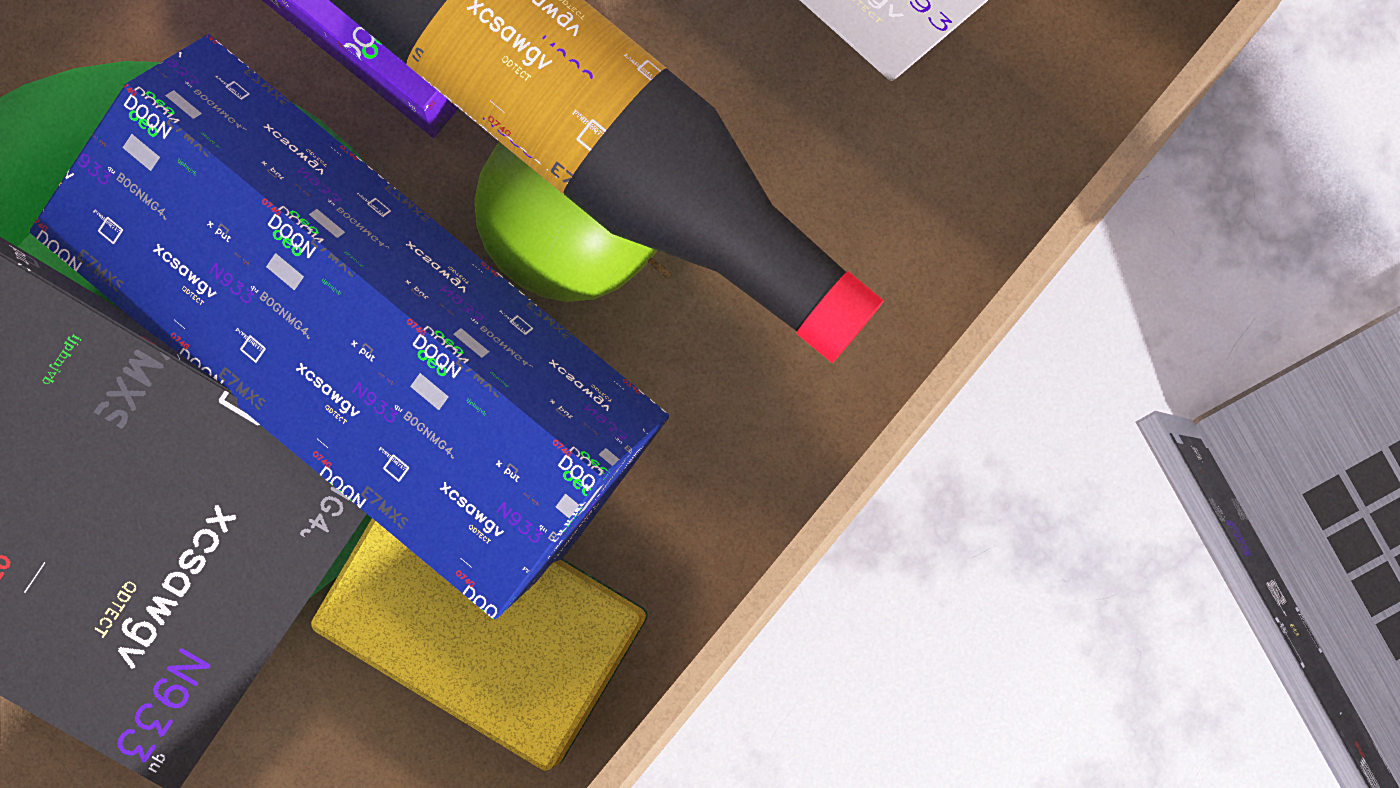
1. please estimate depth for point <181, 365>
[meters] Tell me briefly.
The camera is 1.94 m from point <181, 365>.
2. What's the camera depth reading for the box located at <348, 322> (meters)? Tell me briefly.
Its depth is about 1.92 m.
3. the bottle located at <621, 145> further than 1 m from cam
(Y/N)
Y
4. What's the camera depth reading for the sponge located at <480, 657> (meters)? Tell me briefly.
About 1.98 m from the camera.
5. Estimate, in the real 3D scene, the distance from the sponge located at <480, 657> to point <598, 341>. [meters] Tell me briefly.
My estimate is 0.14 m.
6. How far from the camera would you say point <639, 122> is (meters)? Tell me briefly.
1.91 m.
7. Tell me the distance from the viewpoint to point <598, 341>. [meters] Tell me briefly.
Looks like 2.03 m.
